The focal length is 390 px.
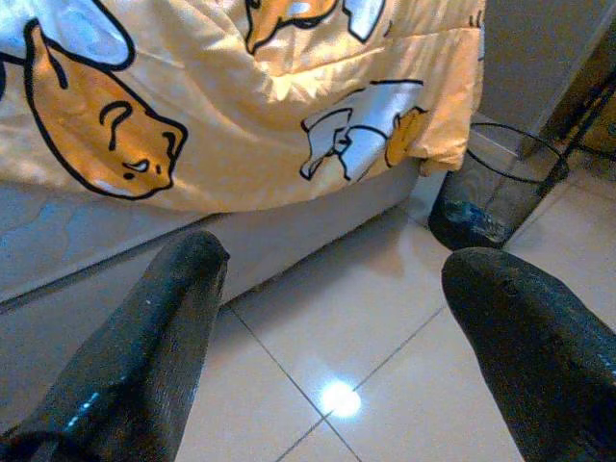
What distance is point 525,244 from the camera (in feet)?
3.387

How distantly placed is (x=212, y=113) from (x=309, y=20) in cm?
16.1

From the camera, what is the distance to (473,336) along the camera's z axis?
0.091 metres

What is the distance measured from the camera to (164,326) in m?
0.064

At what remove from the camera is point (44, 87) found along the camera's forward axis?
29.4 cm

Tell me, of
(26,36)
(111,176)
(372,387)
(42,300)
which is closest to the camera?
(26,36)

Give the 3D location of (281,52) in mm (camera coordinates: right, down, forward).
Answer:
(-27, -188, 417)

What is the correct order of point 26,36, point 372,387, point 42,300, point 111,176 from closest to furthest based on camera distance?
point 26,36 < point 111,176 < point 42,300 < point 372,387

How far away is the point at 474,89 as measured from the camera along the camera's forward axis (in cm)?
72.5

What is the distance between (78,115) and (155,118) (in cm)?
5.9

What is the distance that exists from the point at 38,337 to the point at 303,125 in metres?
0.399

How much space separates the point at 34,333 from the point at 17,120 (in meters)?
0.270

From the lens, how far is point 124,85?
0.320 metres

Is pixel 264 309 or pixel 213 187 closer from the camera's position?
pixel 213 187

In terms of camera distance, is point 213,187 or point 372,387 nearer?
point 213,187

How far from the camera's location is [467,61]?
2.246ft

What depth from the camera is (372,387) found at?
2.304ft

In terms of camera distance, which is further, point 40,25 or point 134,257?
point 134,257

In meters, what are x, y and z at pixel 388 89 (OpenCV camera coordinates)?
(0.122, -0.209, 0.588)

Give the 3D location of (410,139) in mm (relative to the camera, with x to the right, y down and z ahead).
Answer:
(188, -162, 711)

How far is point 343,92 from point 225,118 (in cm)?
17.1

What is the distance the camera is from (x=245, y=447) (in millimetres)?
603

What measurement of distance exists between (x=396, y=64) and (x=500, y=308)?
561 mm
